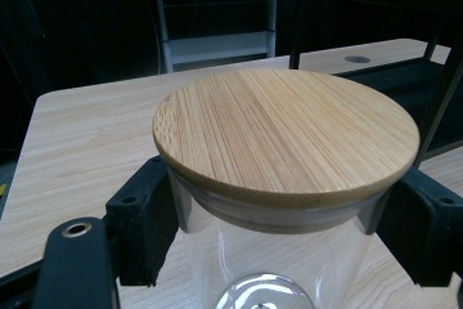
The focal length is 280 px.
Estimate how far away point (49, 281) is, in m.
0.048
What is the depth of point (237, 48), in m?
1.925
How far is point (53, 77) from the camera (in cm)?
121.5
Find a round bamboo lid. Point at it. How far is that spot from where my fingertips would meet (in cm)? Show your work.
Where the fingertips would meet: pixel (268, 173), depth ≈ 11.4 cm
Round bamboo lid: pixel (287, 138), depth ≈ 5.7 cm
Ahead = object depth − fingertip depth = 5.7 − 11.4 = -5.7 cm
Right of the fingertips ≈ -0.1 cm
Down from the fingertips ≈ -1.1 cm
Distance = √(ahead² + right² + down²) = √((-5.7)² + (-0.1)² + (-1.1)²) = 5.8 cm
